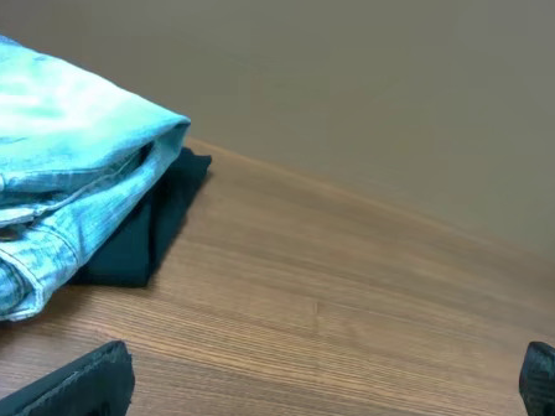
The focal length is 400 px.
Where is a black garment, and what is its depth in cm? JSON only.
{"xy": [122, 266], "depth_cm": 30.6}
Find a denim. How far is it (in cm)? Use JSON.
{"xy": [55, 146], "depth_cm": 31.3}
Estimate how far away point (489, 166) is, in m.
0.636
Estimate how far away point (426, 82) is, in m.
0.563
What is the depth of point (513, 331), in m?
0.486
